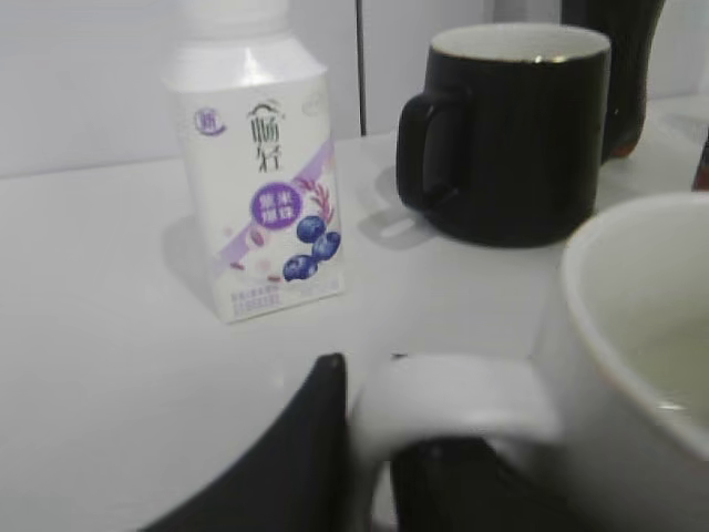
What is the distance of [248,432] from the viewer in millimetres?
169

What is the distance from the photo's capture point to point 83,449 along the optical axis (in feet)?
0.55

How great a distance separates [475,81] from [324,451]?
187mm

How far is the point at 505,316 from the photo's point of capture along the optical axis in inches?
8.42

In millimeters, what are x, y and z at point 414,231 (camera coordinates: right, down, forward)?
(30, -8, 274)

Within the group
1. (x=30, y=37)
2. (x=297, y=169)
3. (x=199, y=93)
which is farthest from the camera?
(x=30, y=37)

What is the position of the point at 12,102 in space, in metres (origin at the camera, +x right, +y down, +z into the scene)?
(-0.208, -0.088, 0.335)

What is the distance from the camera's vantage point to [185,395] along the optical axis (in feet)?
0.60

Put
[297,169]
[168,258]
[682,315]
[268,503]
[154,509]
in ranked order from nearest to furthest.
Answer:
[268,503] < [682,315] < [154,509] < [297,169] < [168,258]

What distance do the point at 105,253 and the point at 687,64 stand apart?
1.497 ft

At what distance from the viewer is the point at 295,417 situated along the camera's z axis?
0.09 meters

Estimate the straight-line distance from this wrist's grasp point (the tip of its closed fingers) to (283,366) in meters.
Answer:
0.08

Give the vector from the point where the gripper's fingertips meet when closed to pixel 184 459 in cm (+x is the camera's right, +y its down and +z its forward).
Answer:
(-5.3, 2.7, 4.2)

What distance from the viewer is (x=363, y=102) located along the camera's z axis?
0.39 metres

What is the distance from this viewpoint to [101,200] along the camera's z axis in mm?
319

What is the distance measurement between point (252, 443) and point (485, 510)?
4.52 inches

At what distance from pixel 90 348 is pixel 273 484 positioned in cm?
16.3

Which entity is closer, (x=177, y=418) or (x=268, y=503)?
(x=268, y=503)

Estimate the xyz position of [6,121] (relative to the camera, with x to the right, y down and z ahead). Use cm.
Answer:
(-21.5, -7.8, 33.9)

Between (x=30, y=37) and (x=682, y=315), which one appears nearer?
(x=682, y=315)

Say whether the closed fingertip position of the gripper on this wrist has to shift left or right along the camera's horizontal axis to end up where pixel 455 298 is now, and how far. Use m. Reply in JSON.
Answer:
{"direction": "right", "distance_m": 0.039}

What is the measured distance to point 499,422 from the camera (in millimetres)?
79

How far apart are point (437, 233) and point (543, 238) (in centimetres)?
5.0

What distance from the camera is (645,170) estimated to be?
0.33 metres

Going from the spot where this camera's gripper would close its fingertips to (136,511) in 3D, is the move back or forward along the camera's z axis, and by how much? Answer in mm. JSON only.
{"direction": "forward", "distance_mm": 29}

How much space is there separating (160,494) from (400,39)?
1.052 ft

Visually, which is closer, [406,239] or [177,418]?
[177,418]
